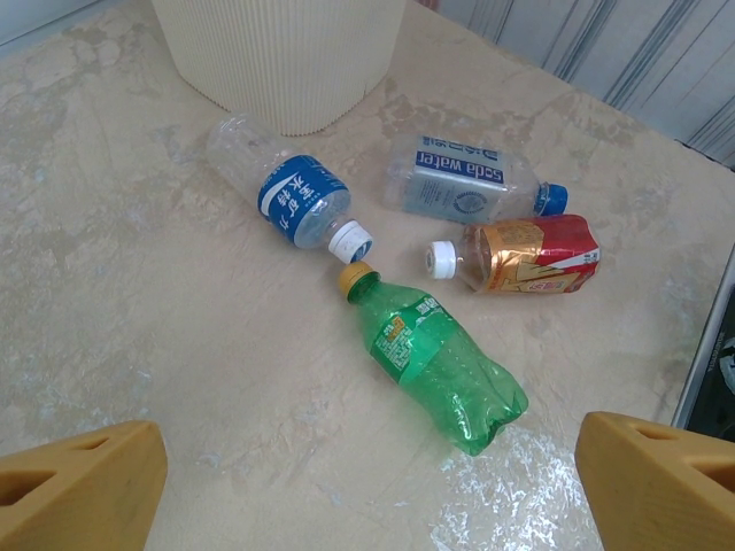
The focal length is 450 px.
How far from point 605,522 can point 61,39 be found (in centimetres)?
61.8

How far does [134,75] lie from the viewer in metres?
0.464

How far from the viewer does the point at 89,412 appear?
0.305 meters

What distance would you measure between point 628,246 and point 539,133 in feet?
0.507

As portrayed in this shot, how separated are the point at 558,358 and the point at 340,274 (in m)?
0.190

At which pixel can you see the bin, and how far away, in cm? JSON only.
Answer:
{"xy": [276, 57], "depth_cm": 35.7}

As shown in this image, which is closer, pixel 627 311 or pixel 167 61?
pixel 627 311

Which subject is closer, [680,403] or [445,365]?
[445,365]

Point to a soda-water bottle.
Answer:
(459, 184)

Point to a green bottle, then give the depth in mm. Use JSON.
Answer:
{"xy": [442, 356], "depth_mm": 291}

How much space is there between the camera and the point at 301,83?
38.2cm

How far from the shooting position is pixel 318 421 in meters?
0.319

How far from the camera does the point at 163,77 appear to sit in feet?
1.531

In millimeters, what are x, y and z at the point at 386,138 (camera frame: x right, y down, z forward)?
(24, -138, 460)

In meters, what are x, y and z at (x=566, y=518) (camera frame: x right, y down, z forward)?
(0.141, 0.170, 0.307)

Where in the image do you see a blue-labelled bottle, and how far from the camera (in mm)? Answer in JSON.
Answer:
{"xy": [287, 195], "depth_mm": 340}

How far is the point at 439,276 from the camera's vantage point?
1.168 ft

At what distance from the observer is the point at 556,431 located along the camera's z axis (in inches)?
13.20

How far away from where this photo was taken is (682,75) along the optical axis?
52.4 cm

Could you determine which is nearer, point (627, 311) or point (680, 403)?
point (680, 403)

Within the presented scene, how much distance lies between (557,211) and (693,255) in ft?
0.523

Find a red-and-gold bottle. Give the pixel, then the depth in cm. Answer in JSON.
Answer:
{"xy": [521, 255], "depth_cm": 34.1}
